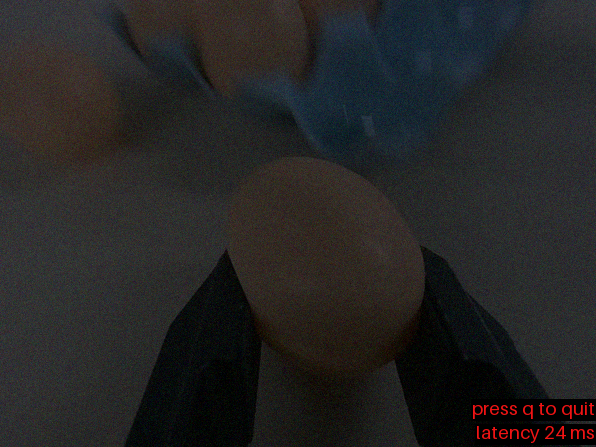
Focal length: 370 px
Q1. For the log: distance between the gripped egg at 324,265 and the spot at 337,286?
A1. Around 4 mm.

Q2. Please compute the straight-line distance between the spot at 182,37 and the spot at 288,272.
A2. Around 122 mm.

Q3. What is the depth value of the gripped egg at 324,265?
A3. Around 65 mm.

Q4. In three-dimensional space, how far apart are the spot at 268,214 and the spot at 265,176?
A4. Around 10 mm.

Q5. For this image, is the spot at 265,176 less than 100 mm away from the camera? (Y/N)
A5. Y.

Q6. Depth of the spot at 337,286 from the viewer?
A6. Around 64 mm.

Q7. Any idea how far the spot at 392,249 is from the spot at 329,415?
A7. Around 37 mm.

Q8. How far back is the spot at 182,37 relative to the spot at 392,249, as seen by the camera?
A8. Around 76 mm.

